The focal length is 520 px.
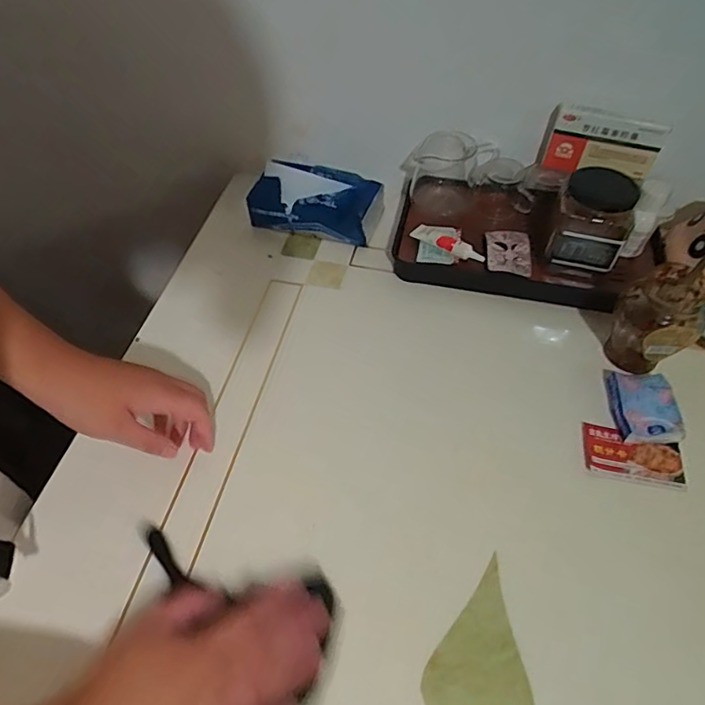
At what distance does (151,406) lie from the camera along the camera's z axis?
430 millimetres

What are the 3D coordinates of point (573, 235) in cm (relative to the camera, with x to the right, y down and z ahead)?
(24.2, -12.8, 56.7)

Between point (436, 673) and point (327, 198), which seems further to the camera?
point (327, 198)

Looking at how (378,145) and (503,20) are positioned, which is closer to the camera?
(503,20)

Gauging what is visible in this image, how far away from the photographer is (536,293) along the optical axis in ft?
2.00

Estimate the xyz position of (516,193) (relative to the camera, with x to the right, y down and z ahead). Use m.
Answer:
(0.207, -0.200, 0.655)

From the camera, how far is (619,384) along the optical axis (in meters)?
0.52

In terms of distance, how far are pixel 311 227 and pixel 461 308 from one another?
8.38 inches

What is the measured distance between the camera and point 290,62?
1.859ft

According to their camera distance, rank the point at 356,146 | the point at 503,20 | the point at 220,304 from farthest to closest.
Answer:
the point at 356,146
the point at 220,304
the point at 503,20

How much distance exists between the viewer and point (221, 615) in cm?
39.4

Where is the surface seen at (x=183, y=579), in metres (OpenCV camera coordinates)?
(-0.138, 0.185, 0.423)

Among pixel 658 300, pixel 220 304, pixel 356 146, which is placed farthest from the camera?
pixel 356 146

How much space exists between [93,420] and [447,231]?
442mm

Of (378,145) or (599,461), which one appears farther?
(378,145)

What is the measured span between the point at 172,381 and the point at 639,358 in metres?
0.47

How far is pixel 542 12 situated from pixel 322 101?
0.31 m

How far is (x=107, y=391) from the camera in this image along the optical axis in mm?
408

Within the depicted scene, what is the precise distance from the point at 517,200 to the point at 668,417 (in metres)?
0.31

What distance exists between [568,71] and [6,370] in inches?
21.23

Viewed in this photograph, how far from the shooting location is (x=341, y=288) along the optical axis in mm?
623

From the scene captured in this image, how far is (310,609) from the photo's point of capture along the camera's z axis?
404 millimetres

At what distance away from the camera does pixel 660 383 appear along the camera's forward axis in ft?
1.72
